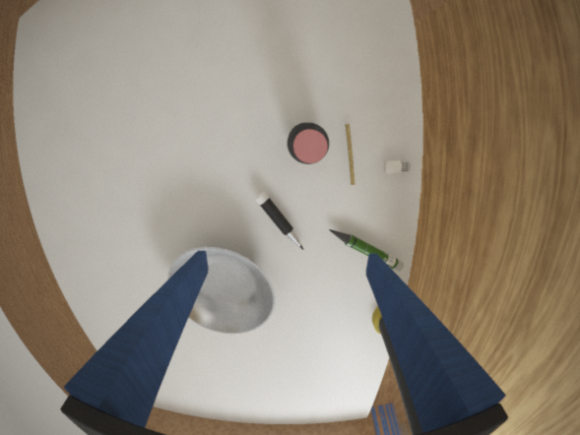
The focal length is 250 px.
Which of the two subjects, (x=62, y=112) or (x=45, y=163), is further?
(x=45, y=163)

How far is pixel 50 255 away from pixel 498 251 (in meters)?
1.135

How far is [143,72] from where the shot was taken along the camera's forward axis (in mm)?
282

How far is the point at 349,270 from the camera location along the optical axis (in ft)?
1.292

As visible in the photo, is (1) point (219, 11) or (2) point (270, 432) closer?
(1) point (219, 11)

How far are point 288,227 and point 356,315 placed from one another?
225 millimetres

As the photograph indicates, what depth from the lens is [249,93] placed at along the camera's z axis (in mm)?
299

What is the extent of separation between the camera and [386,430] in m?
1.531

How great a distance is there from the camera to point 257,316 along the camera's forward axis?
39.1cm

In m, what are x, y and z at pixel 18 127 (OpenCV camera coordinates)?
(-0.612, -0.189, 0.297)

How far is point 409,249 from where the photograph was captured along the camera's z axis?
38.0cm

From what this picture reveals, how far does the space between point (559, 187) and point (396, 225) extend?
0.382 metres

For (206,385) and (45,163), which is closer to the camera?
(45,163)

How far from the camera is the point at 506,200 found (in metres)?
0.464

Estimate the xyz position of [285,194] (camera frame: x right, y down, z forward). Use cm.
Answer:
(-0.7, -3.2, 34.9)

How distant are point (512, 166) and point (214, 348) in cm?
80.3

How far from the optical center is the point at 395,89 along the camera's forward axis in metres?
0.291
